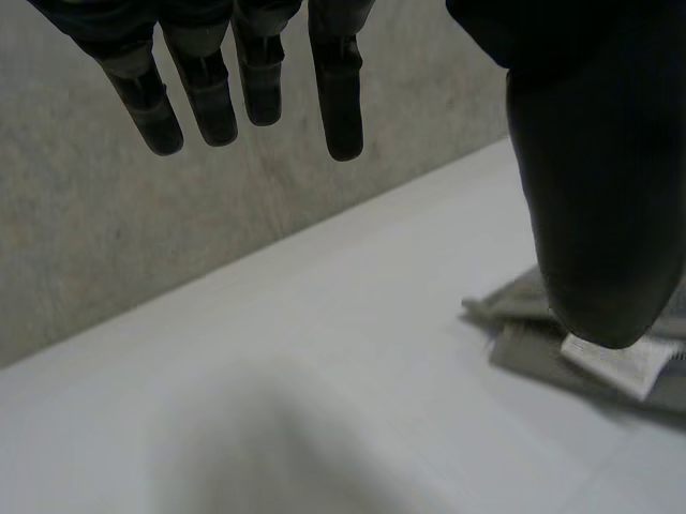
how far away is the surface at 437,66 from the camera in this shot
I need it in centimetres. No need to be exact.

Around 77 cm.

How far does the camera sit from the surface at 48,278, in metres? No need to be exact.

Around 0.52 m.

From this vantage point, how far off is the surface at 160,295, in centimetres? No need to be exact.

Around 59 cm.

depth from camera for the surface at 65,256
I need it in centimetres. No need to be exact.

Around 52 cm.

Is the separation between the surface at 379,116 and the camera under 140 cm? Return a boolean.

True

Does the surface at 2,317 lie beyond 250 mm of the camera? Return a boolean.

True

